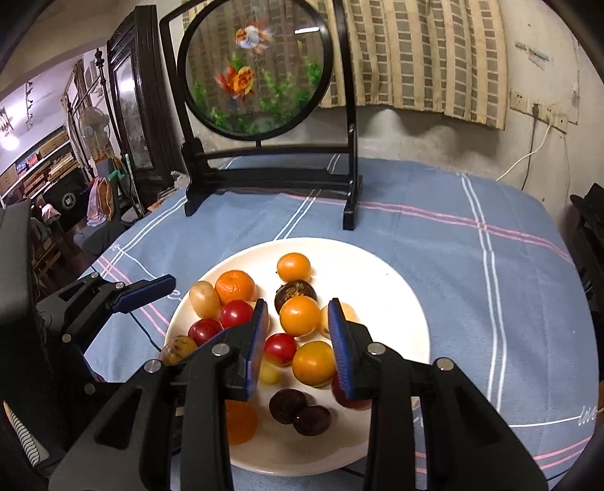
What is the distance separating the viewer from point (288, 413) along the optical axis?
0.469ft

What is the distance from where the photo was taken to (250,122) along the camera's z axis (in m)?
0.361

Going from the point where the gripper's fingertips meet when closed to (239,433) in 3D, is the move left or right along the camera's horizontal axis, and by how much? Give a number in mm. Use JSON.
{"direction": "left", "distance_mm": 46}

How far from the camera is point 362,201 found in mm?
392

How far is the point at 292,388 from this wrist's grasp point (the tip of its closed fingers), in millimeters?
104

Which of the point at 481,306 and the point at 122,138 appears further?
the point at 122,138

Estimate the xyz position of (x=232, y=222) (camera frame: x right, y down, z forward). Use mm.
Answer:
(-118, -42, 396)

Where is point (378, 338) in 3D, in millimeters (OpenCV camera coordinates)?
(75, 88, 199)

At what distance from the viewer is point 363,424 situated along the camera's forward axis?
140mm

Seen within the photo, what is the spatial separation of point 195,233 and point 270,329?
0.253 m

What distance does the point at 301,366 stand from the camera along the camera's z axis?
16.9 cm

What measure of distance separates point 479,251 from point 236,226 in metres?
0.381

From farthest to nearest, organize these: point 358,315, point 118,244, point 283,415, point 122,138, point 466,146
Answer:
point 122,138 > point 466,146 > point 118,244 > point 358,315 > point 283,415

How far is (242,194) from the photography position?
47.1cm

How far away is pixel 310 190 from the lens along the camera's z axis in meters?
0.451

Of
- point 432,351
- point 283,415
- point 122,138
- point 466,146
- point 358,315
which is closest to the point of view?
point 283,415

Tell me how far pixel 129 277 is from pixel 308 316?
0.322 m

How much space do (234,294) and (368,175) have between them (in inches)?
14.56

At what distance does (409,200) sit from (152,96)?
1542mm

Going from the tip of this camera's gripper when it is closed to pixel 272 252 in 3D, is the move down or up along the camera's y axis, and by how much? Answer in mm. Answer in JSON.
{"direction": "up", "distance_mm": 29}

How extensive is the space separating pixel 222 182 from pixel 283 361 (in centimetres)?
40.5

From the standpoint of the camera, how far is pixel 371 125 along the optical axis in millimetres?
846

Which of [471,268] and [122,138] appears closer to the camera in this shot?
[471,268]

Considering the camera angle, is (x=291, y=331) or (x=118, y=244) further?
(x=118, y=244)

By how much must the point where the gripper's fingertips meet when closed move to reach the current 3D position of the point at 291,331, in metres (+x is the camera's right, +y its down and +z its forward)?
(-0.008, 0.037, 0.062)

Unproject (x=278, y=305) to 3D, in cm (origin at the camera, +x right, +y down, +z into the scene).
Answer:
(-2.1, 5.9, 22.6)

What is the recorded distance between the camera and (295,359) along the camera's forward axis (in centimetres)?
17.5
